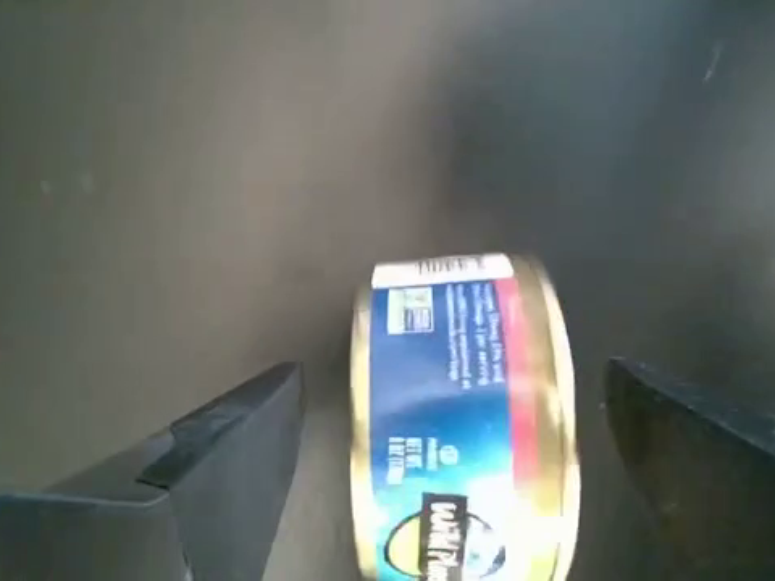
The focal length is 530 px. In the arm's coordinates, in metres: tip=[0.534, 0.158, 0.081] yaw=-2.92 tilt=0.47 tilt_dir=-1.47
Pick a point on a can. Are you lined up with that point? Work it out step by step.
Can: pixel (464, 451)
Spot straight below the gripper: (460, 380)
Gap right in the image ≈ -0.002 m
Gap up in the image ≈ -0.012 m
Image right, in the arm's axes = (cos(yaw), sin(yaw)) = (cos(-2.92), sin(-2.92)) = (-0.976, -0.220)
Image up, in the arm's axes = (-sin(yaw), cos(yaw)) = (0.220, -0.976)
Move = gap right · image right + gap up · image up = -0.002 · (-0.976, -0.220) + (-0.012) · (0.220, -0.976) = (-0.001, 0.012) m
Goal = tip + move = (0.534, 0.158) + (-0.001, 0.012) = (0.533, 0.170) m
Distance to move = √((-0.001)² + 0.012²) = 0.012 m
Lined up (within 0.02 m)? 0.012 < 0.02, so yes
